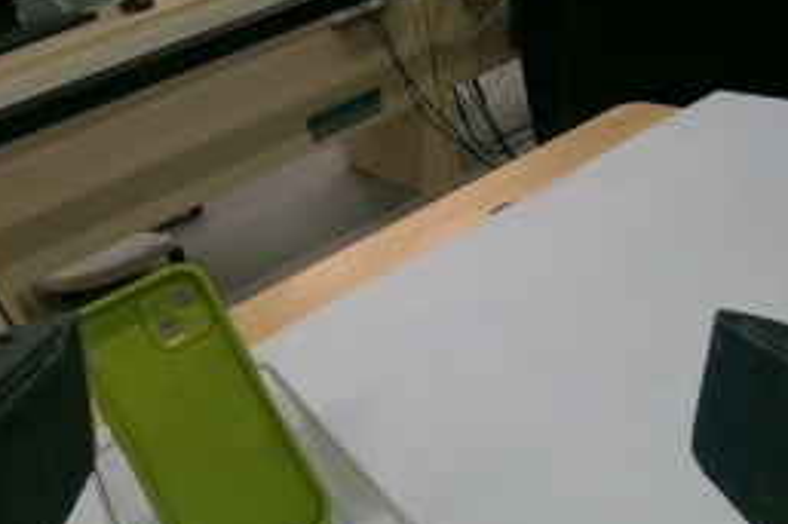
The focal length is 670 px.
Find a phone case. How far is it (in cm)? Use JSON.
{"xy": [191, 412], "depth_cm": 33.1}
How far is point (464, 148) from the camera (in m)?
1.820
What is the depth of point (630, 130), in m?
0.663
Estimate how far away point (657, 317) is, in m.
0.408
